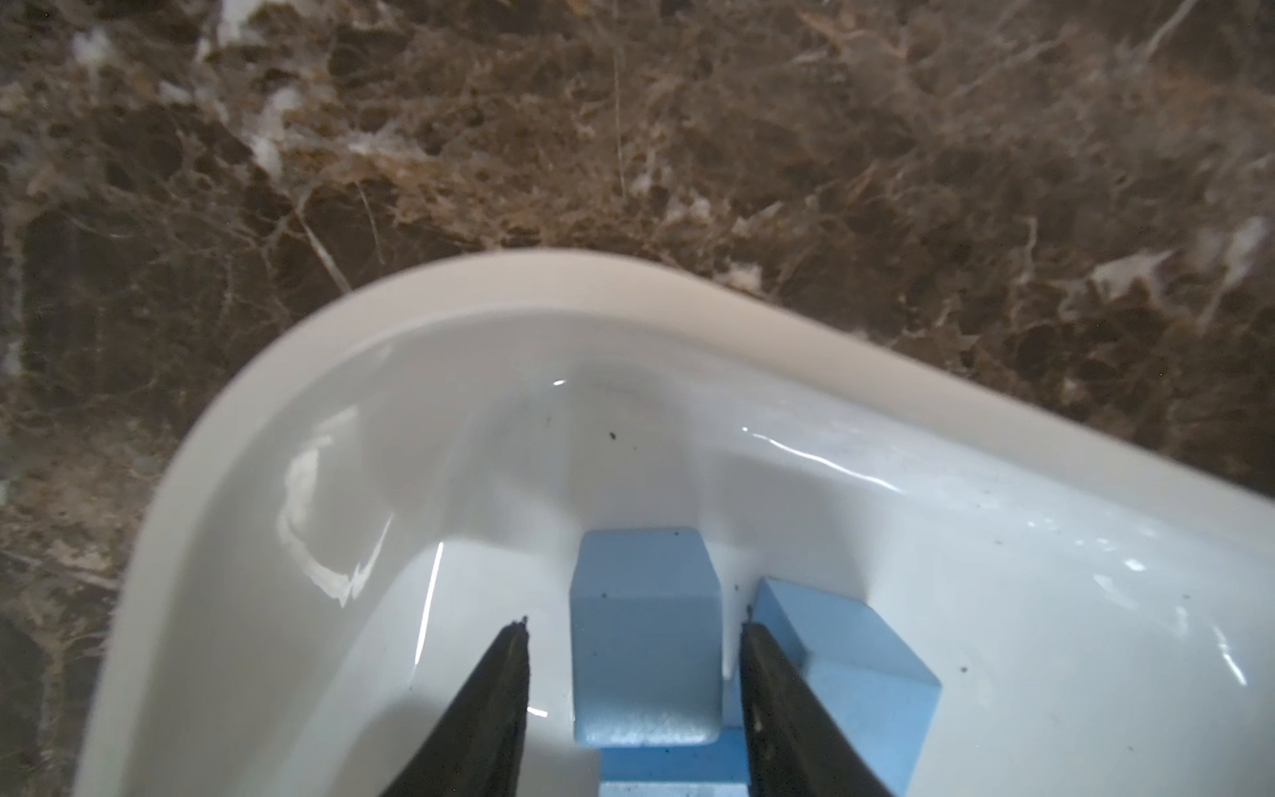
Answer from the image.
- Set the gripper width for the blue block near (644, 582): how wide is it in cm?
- Side to side, the width of the blue block near (644, 582) is about 2.8 centimeters.
